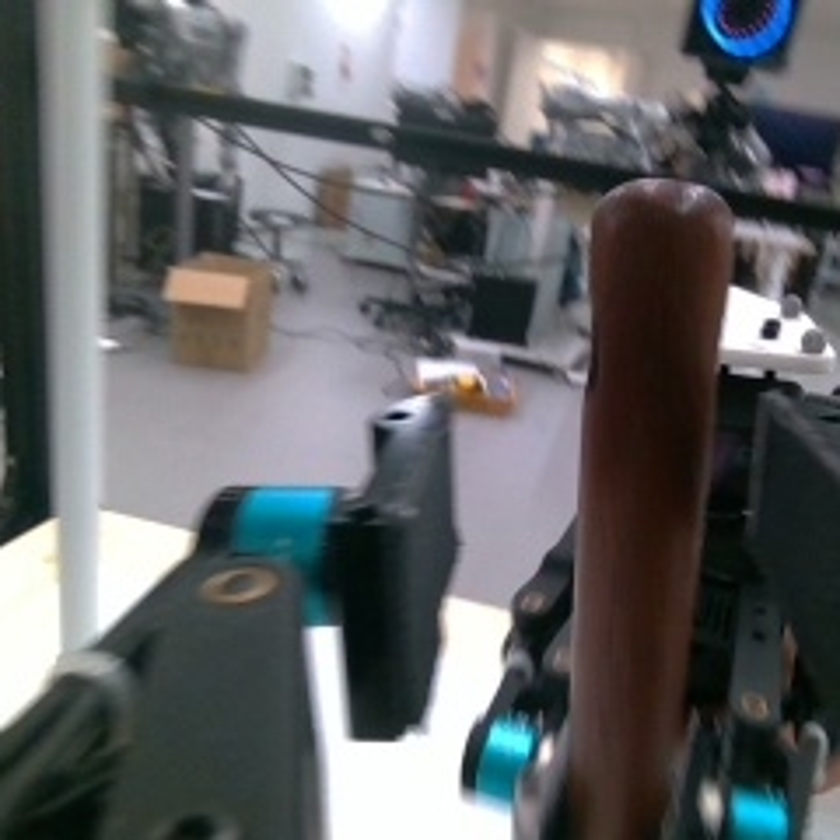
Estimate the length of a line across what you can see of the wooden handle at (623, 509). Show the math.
Physical span: about 1.6 cm
Edges: (582, 507), (701, 513)
Span in pixels = sqrt((701 - 582)^2 + (513 - 507)^2) = 119 px
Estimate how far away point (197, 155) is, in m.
3.51
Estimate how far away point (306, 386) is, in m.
2.91
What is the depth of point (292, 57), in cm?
447.0
